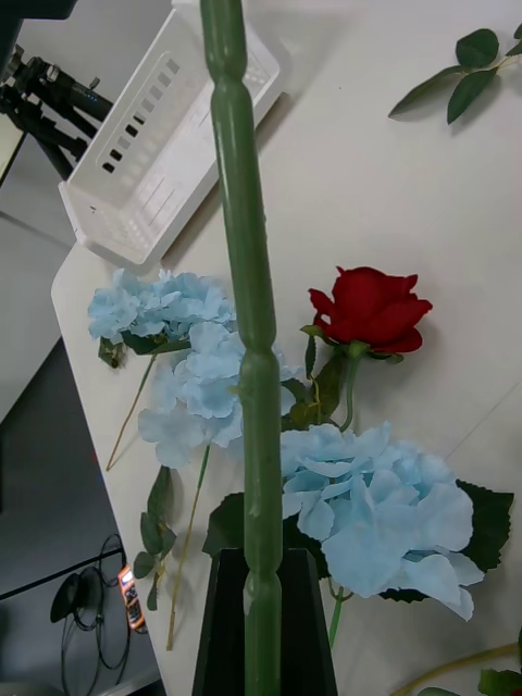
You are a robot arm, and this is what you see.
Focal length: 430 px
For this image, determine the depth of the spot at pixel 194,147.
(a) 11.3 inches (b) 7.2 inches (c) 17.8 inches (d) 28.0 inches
(d) 28.0 inches
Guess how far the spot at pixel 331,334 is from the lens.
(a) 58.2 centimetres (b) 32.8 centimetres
(b) 32.8 centimetres
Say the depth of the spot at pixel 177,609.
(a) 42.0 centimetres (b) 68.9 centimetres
(a) 42.0 centimetres
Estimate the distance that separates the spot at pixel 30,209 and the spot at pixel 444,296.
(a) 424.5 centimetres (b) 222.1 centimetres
(b) 222.1 centimetres
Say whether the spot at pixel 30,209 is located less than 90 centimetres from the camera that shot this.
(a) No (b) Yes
(a) No
